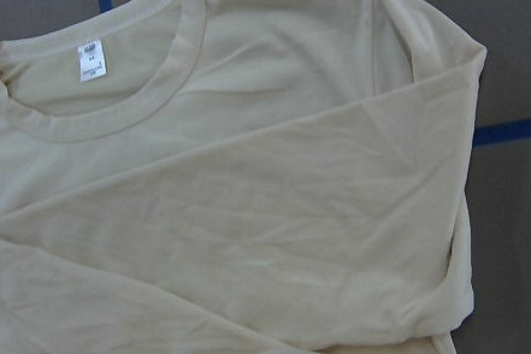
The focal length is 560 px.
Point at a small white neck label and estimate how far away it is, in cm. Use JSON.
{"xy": [92, 52], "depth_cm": 38.2}
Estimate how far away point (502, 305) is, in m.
0.305
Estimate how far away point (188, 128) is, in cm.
36.1
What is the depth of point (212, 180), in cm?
35.5
